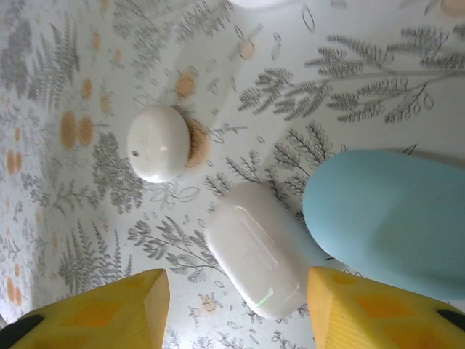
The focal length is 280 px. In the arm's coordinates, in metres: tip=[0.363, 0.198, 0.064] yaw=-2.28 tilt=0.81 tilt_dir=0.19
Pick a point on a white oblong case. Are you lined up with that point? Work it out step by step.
White oblong case: at (253, 251)
Where the gripper would land if lowered straight down: (282, 262)
Error right in the image ≈ -0.013 m
Error up in the image ≈ 0.003 m
Image right, in the arm's axes = (cos(yaw), sin(yaw)) = (cos(-2.28), sin(-2.28)) = (-0.651, -0.759)
Image up, in the arm's axes = (-sin(yaw), cos(yaw)) = (0.759, -0.651)
Move = error right * image right + error up * image up = -0.013 * (-0.651, -0.759) + 0.003 * (0.759, -0.651) = (0.011, 0.008) m
New position = tip + move = (0.363, 0.198) + (0.011, 0.008) = (0.374, 0.206) m
Length of the move = sqrt(0.011^2 + 0.008^2) = 0.014 m
Lined up (within 0.02 m)? 0.014 < 0.02, so yes
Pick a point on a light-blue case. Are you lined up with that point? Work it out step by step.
Light-blue case: at (392, 218)
Where the gripper would land if lowered straight down: (282, 262)
Error right in the image ≈ 0.041 m
Error up in the image ≈ 0.021 m
Image right, in the arm's axes = (cos(yaw), sin(yaw)) = (cos(-2.28), sin(-2.28)) = (-0.651, -0.759)
Image up, in the arm's axes = (-sin(yaw), cos(yaw)) = (0.759, -0.651)
Move = error right * image right + error up * image up = 0.041 * (-0.651, -0.759) + 0.021 * (0.759, -0.651) = (-0.011, -0.045) m
New position = tip + move = (0.363, 0.198) + (-0.011, -0.045) = (0.352, 0.153) m
Length of the move = sqrt((-0.011)^2 + (-0.045)^2) = 0.046 m
Lined up (within 0.02 m)? 0.046 >= 0.02, so no
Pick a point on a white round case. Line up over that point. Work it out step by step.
White round case: at (158, 142)
Where the gripper would land if lowered straight down: (282, 262)
Error right in the image ≈ -0.079 m
Error up in the image ≈ 0.056 m
Image right, in the arm's axes = (cos(yaw), sin(yaw)) = (cos(-2.28), sin(-2.28)) = (-0.651, -0.759)
Image up, in the arm's axes = (-sin(yaw), cos(yaw)) = (0.759, -0.651)
Move = error right * image right + error up * image up = -0.079 * (-0.651, -0.759) + 0.056 * (0.759, -0.651) = (0.094, 0.024) m
New position = tip + move = (0.363, 0.198) + (0.094, 0.024) = (0.457, 0.222) m
Length of the move = sqrt(0.094^2 + 0.024^2) = 0.097 m
Lined up before the move (within 0.02 m)? 0.097 >= 0.02, so no
